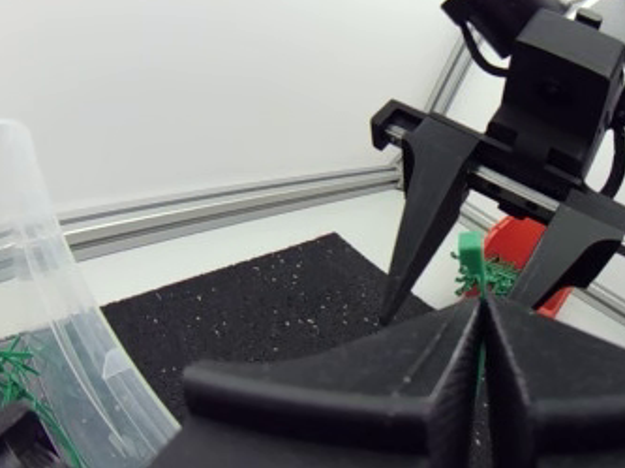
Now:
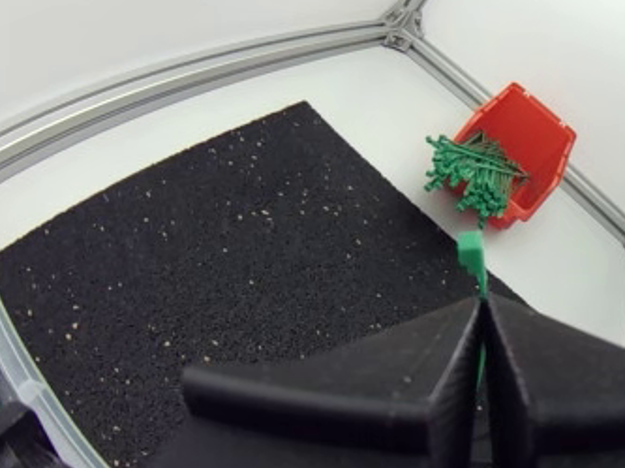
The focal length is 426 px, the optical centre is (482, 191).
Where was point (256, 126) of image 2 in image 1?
[293, 251]
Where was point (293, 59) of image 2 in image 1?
[319, 198]
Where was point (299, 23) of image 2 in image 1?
[321, 166]
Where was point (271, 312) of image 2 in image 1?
hidden
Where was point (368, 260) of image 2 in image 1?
hidden
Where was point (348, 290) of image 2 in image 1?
hidden
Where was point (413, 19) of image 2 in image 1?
hidden
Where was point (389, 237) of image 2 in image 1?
hidden
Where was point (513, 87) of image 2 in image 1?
hidden
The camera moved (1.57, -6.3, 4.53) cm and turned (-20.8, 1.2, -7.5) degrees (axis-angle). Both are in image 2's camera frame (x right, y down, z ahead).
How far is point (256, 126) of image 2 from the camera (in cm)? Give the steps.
Same point in image 1: (293, 251)
Lens distortion: too large to triangulate
Depth ≈ 44.8 cm
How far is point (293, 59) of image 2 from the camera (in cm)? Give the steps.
Same point in image 1: (319, 198)
Lens distortion: too large to triangulate
Depth ≈ 57.8 cm
